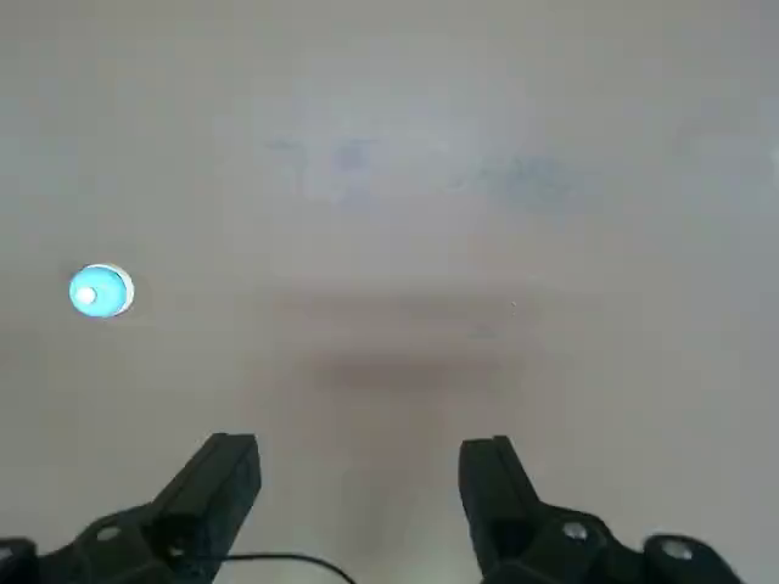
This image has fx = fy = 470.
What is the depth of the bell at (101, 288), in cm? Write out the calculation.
Real size ≈ 6.1 cm
Edges: (101, 264), (101, 316)
Apparent size = 316 − 264 = 52 px
Depth = focal length × real size / apparent size = 470 × 6.1 / 52 = 55.1 cm
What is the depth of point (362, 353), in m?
0.59
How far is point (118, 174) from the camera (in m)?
0.54
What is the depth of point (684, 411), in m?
0.61
